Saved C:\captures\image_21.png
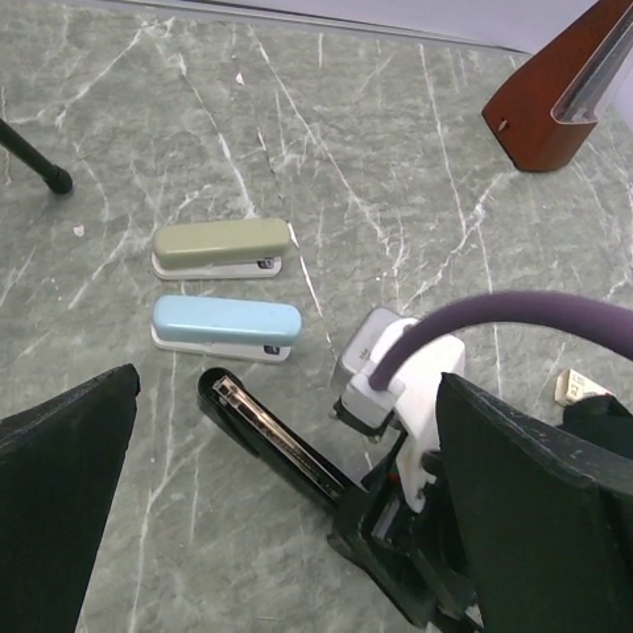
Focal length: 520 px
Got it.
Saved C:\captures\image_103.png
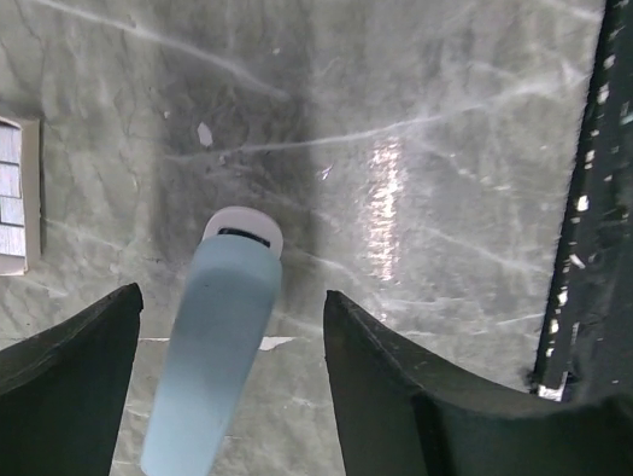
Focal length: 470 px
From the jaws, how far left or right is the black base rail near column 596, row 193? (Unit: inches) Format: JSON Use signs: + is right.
{"right_in": 5.2}
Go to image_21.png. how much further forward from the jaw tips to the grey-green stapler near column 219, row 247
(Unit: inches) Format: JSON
{"answer_in": 8.1}
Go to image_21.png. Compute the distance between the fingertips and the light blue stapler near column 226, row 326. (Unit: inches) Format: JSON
{"answer_in": 8.5}
